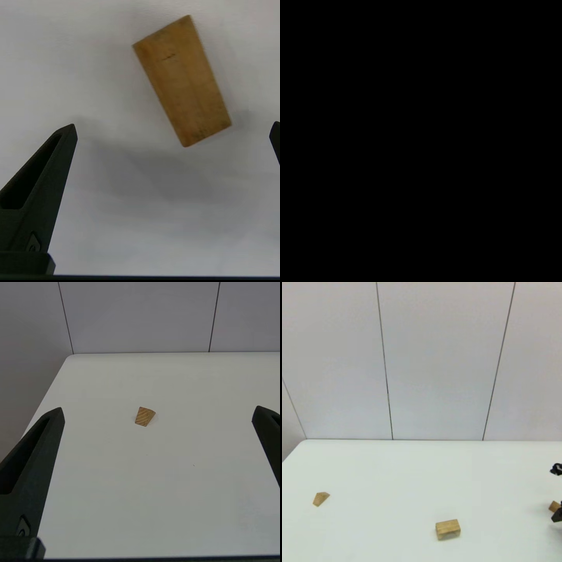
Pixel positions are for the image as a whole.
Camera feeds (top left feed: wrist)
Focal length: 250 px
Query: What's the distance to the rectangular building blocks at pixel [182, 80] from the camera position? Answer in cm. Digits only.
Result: 13.6
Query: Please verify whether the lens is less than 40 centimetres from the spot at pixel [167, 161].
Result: yes
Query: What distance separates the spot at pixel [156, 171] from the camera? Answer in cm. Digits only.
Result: 18.5
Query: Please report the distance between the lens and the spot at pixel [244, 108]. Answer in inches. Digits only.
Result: 6.7
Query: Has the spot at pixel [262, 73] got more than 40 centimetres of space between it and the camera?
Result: no
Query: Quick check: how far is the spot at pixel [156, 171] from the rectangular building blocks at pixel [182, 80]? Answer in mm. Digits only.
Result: 74
